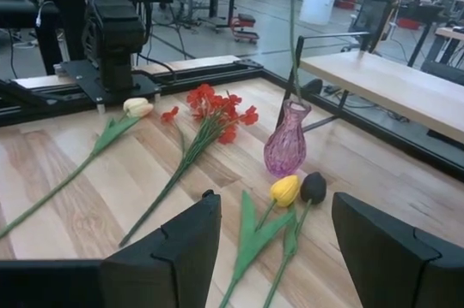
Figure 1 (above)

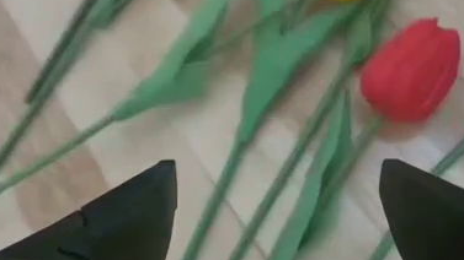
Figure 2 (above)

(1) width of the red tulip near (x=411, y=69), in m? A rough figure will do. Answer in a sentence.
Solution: I'd say 0.05 meters.
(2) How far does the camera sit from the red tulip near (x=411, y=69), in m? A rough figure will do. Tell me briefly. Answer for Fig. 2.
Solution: Maybe 0.16 meters.
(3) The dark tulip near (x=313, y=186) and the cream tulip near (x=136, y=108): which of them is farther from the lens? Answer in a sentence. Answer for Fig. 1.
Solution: That would be the cream tulip.
